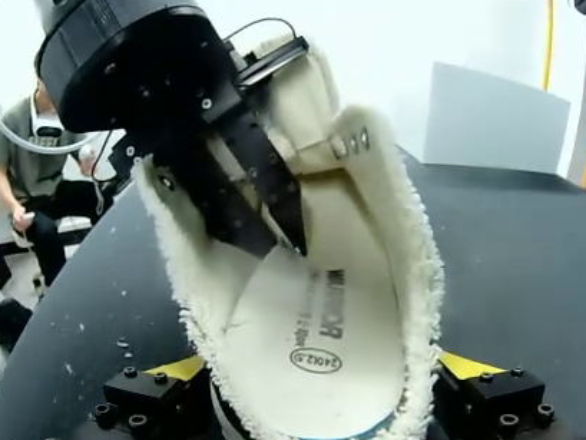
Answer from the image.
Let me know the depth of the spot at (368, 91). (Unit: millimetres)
1471 millimetres
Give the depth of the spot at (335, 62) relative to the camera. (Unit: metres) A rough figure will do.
1.40 metres
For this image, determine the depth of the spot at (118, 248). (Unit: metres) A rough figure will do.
0.22 metres
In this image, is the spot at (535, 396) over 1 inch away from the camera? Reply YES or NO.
YES
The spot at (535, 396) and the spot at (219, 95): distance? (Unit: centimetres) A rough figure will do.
17 centimetres
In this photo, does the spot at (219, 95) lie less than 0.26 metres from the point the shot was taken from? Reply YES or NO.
YES
